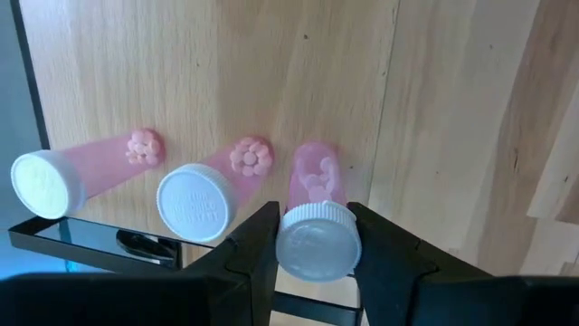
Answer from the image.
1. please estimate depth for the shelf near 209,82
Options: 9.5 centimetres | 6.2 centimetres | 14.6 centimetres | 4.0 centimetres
14.6 centimetres
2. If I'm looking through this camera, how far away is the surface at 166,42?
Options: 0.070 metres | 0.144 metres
0.144 metres
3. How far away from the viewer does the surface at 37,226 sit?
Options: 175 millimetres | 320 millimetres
175 millimetres
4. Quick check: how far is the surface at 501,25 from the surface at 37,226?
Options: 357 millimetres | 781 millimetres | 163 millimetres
357 millimetres
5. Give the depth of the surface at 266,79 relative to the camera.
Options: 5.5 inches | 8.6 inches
5.5 inches
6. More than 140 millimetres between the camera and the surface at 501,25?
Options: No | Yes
Yes
